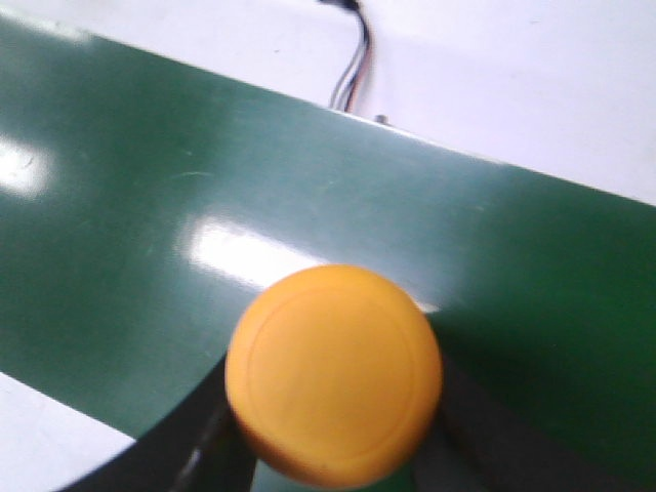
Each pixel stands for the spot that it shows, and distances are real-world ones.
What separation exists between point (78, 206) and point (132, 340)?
6.3 centimetres

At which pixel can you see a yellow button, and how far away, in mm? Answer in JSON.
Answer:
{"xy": [333, 372], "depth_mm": 78}

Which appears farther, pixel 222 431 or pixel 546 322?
pixel 546 322

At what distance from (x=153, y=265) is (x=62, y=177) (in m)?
0.060

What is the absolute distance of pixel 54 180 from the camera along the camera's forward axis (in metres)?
0.222

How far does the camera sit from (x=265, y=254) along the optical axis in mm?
199

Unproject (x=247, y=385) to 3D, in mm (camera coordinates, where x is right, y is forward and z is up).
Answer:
(-12, 79, -24)

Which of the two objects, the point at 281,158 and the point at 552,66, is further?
the point at 552,66

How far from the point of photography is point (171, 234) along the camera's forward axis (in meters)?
0.207

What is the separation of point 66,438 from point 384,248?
210 mm

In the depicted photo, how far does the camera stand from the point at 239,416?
8.0cm

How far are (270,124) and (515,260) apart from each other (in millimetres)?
109

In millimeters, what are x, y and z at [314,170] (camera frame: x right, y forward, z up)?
(-4, 201, 25)

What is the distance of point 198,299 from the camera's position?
0.200 metres

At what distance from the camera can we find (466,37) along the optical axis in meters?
0.275

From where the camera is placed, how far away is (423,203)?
0.624 ft

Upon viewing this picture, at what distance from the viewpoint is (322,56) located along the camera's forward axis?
28.8cm

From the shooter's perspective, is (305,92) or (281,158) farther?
(305,92)
